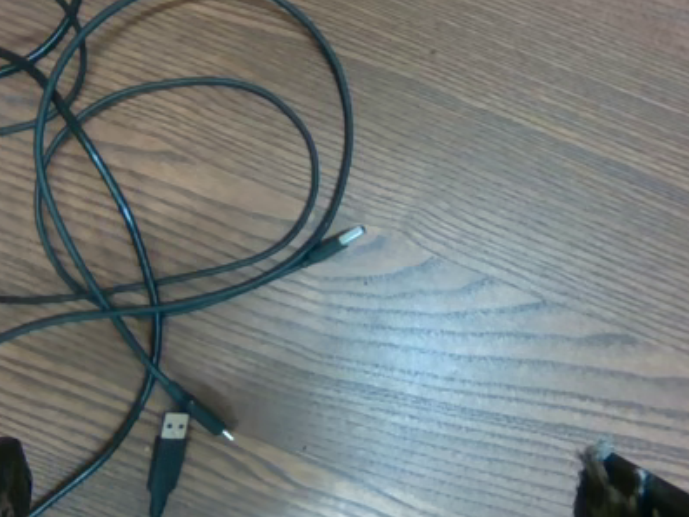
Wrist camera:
pixel (488, 293) observed depth (centimeters):
30.8
pixel (230, 98) observed depth (centimeters):
30.8
pixel (310, 152) observed depth (centimeters):
30.7
pixel (307, 514) observed depth (centimeters):
27.5
pixel (265, 173) observed depth (centimeters):
30.3
